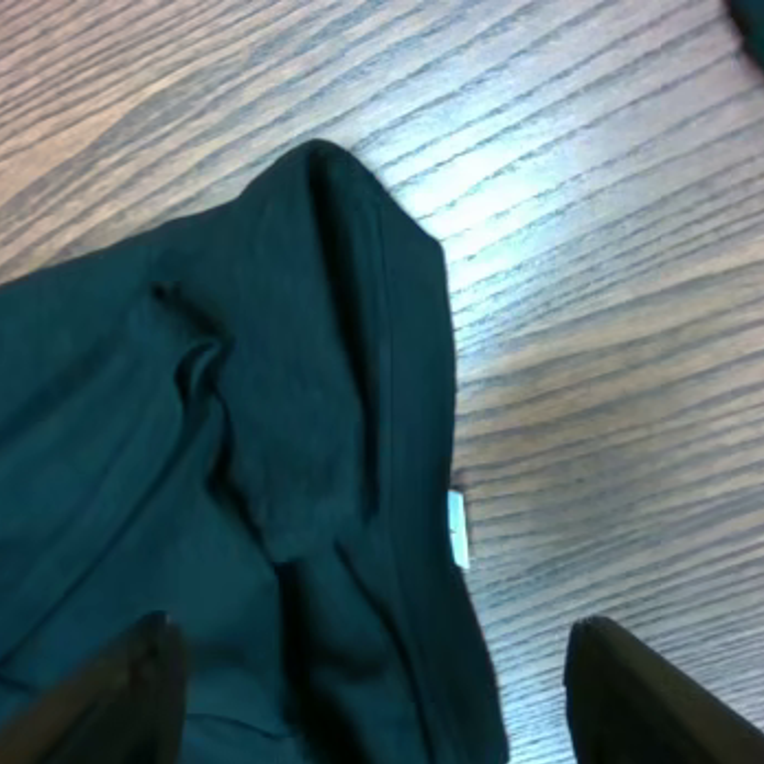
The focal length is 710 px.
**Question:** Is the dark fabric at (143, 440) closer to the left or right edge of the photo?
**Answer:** Left

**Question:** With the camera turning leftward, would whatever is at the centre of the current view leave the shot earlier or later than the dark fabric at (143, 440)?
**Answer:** Earlier

